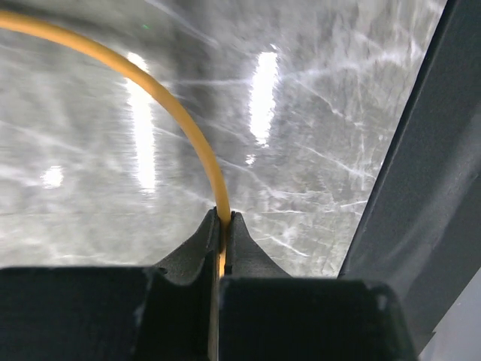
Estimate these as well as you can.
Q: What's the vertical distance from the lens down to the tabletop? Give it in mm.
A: 144
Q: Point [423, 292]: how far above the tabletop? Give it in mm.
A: 0
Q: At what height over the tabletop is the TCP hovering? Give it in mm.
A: 27
